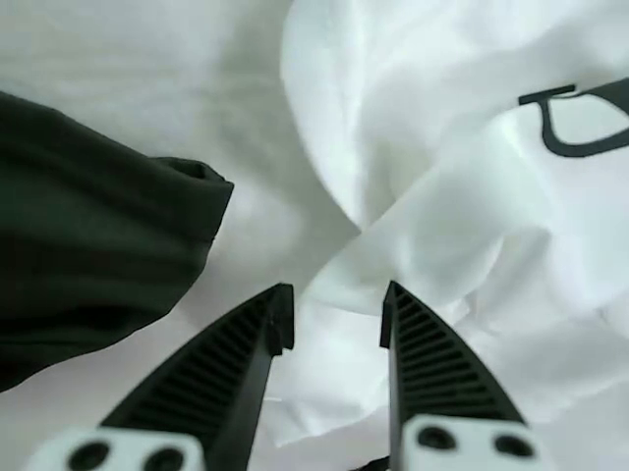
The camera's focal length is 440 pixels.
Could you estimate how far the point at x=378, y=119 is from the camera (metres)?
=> 0.133 m
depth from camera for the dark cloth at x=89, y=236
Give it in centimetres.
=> 13.1 cm
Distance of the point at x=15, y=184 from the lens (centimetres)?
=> 12.3 cm
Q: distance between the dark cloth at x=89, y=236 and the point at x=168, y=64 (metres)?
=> 0.055 m
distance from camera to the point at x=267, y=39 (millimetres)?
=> 117 mm
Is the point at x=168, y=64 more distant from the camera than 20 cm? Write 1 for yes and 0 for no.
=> 0
